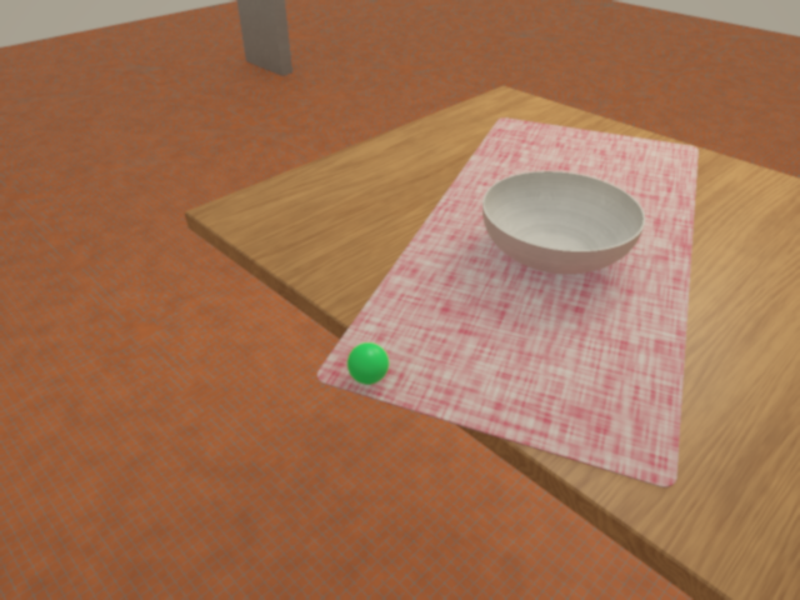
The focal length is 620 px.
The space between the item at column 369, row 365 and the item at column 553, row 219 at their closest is 7.8in.
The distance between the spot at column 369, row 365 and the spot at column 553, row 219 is 14.4in.
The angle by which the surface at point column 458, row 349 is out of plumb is 90 degrees.
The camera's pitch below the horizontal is 38 degrees.
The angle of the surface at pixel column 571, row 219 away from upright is 56 degrees.
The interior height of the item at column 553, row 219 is 2.4in.
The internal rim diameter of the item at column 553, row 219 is 7.1in.
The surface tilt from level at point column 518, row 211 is 41 degrees.
